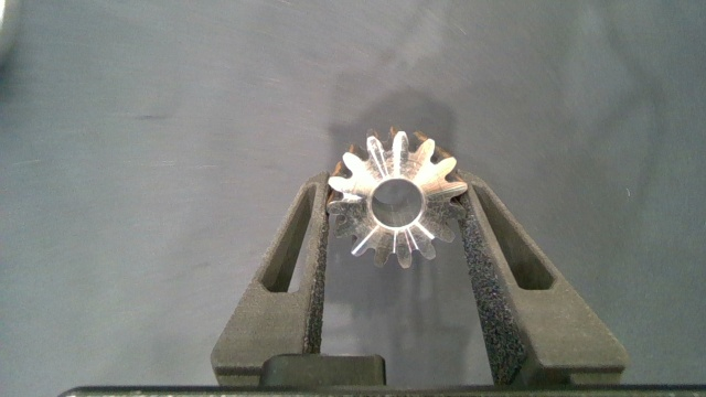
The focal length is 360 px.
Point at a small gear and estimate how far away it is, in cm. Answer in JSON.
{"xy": [368, 203], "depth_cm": 10.6}
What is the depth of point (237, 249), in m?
0.19
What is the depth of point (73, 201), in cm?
19.1
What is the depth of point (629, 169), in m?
0.17
